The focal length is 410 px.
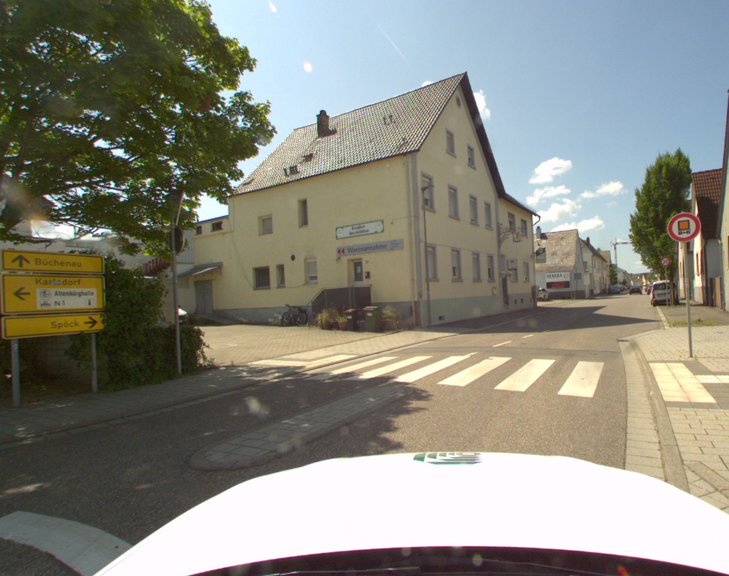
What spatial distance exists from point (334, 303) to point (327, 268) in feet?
9.23

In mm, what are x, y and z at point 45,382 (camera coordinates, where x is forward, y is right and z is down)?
(9595, -6191, 1871)

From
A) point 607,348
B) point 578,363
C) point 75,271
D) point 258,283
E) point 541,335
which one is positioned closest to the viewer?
point 578,363

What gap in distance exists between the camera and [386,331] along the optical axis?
1769 centimetres

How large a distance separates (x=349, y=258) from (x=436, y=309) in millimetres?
4966

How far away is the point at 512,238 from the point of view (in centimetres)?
2928

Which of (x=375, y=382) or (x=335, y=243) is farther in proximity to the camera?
(x=335, y=243)

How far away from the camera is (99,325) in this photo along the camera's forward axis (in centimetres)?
886

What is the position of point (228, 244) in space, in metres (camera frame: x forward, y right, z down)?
(27.05, -7.88, -2.59)

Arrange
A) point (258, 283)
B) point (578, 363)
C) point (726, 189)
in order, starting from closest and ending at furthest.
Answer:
point (578, 363)
point (726, 189)
point (258, 283)

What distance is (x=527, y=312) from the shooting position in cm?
2684

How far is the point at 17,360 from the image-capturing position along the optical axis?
9906 mm

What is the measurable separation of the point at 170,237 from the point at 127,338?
2263mm

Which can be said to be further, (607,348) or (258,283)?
(258,283)

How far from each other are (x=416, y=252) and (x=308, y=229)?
269 inches

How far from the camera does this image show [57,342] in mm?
9988

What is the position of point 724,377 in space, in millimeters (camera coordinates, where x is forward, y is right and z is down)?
(5551, 5674, 1390)

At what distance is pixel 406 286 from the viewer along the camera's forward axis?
18.9m

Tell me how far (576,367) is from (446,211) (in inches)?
590

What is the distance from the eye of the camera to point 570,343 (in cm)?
1065

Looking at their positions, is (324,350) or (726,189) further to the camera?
(726,189)

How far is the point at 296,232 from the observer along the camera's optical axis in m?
23.4

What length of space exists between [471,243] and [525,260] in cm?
1088
